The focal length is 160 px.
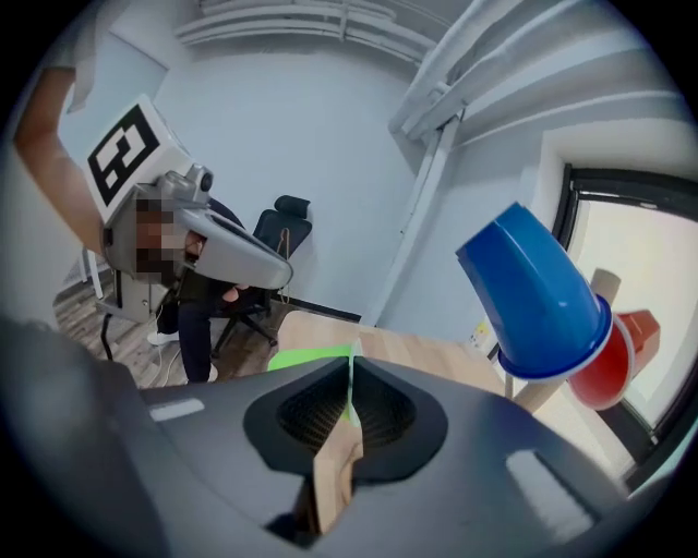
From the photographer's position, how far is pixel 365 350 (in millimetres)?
421

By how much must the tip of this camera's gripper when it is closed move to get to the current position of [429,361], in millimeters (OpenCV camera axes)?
(243, 205, 335)

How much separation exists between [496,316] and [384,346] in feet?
1.417

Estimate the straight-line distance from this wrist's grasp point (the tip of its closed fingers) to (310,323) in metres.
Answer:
0.380

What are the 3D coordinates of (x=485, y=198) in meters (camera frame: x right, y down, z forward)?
(0.724, -0.417, 0.694)

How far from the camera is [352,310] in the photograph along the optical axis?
5.691 ft

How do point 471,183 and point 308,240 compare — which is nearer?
point 471,183

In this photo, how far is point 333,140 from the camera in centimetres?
119.2

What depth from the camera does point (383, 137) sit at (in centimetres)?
121.6

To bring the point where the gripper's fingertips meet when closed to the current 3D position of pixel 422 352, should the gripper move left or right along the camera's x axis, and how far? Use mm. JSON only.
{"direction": "right", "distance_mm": 235}

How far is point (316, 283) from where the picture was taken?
1612mm

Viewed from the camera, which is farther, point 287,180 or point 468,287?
point 287,180

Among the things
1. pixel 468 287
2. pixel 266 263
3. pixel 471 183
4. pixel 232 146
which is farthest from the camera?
pixel 232 146

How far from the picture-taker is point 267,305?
100.3 centimetres

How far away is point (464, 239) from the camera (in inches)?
32.21

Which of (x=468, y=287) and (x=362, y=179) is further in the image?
(x=362, y=179)

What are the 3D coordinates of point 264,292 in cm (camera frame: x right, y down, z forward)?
(-53.8, 10.2, 95.1)

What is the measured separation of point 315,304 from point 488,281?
5.566 feet

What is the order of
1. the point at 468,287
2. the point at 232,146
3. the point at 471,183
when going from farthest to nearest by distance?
the point at 232,146, the point at 471,183, the point at 468,287

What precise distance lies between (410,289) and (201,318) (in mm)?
1333

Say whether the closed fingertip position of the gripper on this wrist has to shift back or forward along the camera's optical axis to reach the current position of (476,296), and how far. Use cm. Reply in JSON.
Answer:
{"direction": "forward", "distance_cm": 53.1}

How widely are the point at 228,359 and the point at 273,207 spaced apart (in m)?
1.263

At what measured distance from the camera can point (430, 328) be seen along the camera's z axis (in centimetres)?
90.3

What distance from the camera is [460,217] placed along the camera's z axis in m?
0.878

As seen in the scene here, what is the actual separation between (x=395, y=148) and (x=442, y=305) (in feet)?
4.570

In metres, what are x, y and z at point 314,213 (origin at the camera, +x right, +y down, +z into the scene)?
(-0.326, -0.563, 1.395)

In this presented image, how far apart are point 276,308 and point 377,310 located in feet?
3.260
